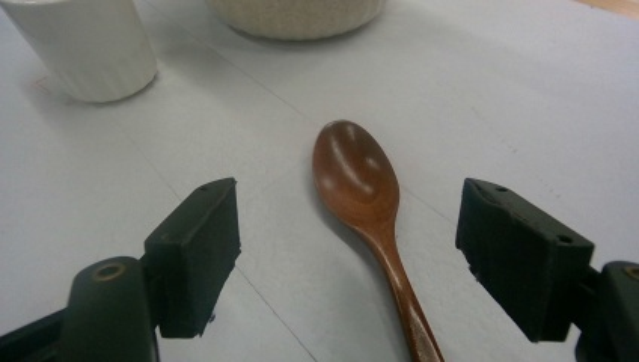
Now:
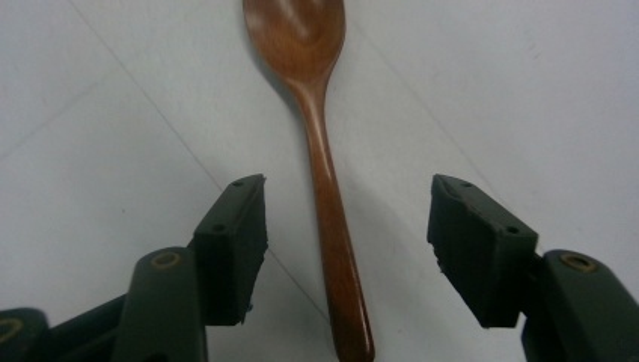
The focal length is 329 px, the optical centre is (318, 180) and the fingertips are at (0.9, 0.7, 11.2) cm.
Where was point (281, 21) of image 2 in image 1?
[344, 186]
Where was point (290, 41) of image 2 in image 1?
[353, 200]
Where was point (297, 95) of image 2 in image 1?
[367, 241]
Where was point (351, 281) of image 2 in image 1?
out of view
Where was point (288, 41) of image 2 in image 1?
[351, 200]
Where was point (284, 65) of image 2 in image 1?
[352, 218]
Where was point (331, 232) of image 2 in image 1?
out of view
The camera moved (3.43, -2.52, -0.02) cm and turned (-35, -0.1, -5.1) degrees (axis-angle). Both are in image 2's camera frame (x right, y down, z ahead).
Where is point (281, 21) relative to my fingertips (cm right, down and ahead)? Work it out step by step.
Match in image 1: (344, 186)
Lens distortion: small
With the camera's turn undone = (344, 186) rotated by (35, 0.1, 5.1) degrees = (360, -38)
Parallax in x = 360 - 281 = 79 px
Pixels from centre = 360 - 318 = 42 px
Depth = (focal length * move right - pixels from centre * move ahead) / parallax = (329 * 3.43 - 42 * (-0.02)) / 79 = (1128.47 - (-0.84)) / 79 = 1129.31 / 79 = 14.3 cm
Right of the camera = (x - centre x) * depth / focal length = (281 - 318) * 14.3 / 329 = -1.6 cm
Down from the camera = (y - centre y) * depth / focal length = (21 - 180) * 14.3 / 329 = -6.9 cm
Offset = (right, down, depth) - fingertips = (-1.6, -6.9, 14.3) - (0.9, 0.7, 11.2) = (-2.5, -7.6, 3.1) cm
Is that point where the fingertips would close? no
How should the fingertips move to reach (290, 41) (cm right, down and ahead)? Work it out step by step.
Match in image 1: (353, 200)
Lens distortion: small
With the camera's turn undone = (353, 200) rotated by (35, 0.1, 5.1) degrees = (368, -17)
Parallax in x = 368 - 290 = 78 px
Pixels from centre = 368 - 318 = 50 px
Depth = (focal length * move right - pixels from centre * move ahead) / parallax = (329 * 3.43 - 50 * (-0.02)) / 78 = (1128.47 - (-1)) / 78 = 1129.47 / 78 = 14.5 cm
Right of the camera = (x - centre x) * depth / focal length = (290 - 318) * 14.5 / 329 = -1.2 cm
Down from the camera = (y - centre y) * depth / focal length = (41 - 180) * 14.5 / 329 = -6.1 cm
Offset = (right, down, depth) - fingertips = (-1.2, -6.1, 14.5) - (0.9, 0.7, 11.2) = (-2.1, -6.8, 3.3) cm
Is that point where the fingertips would close? no
